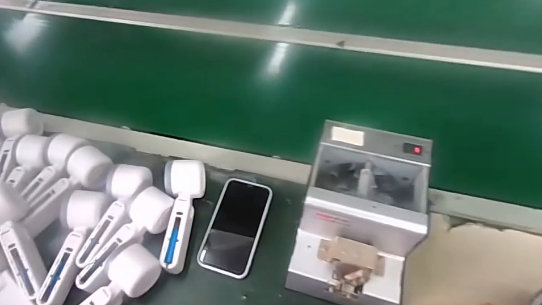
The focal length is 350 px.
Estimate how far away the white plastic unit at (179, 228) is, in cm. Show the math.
Endpoints: (185, 159), (179, 274)
Real span ≈ 16.5 cm
Apparent span = √((185 − 179)² + (274 − 159)²) = 115 px
Distance from the camera = focal length × real span / apparent span = 350 × 16.5 / 115 = 50.2 cm
